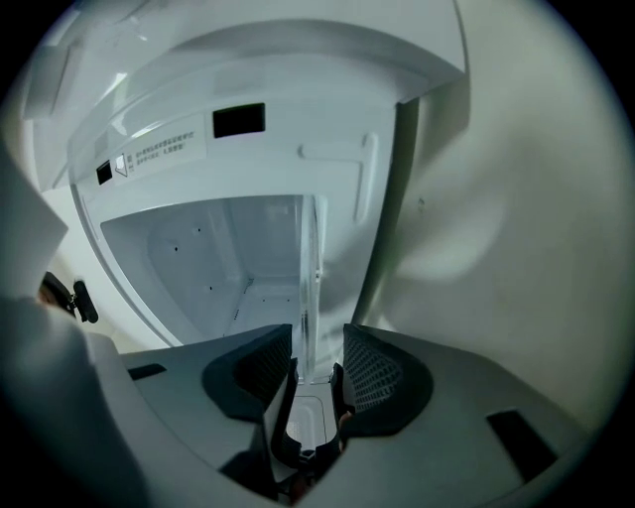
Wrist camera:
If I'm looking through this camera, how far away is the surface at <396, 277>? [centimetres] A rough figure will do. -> Looks like 11 cm.
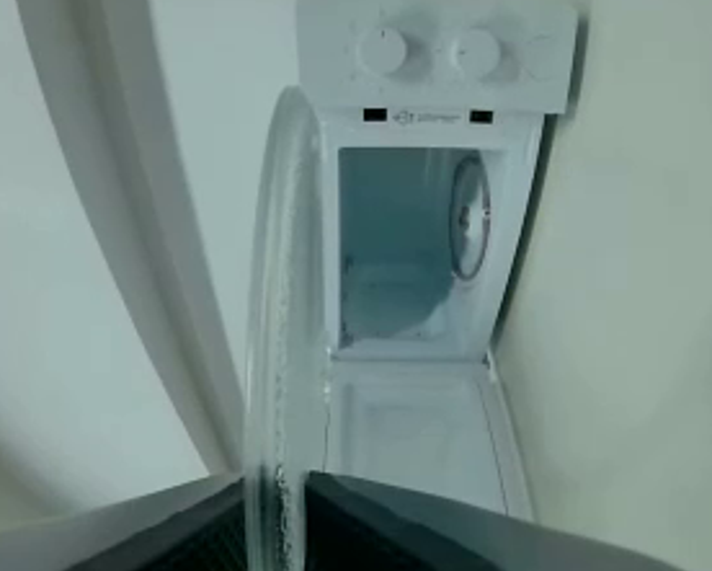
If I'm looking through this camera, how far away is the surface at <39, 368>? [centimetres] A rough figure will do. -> Looks like 98 cm.
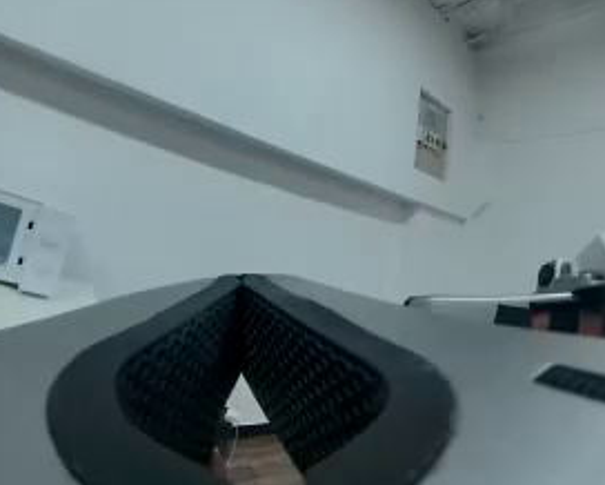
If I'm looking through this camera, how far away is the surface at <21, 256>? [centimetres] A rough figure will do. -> Looks like 74 cm.
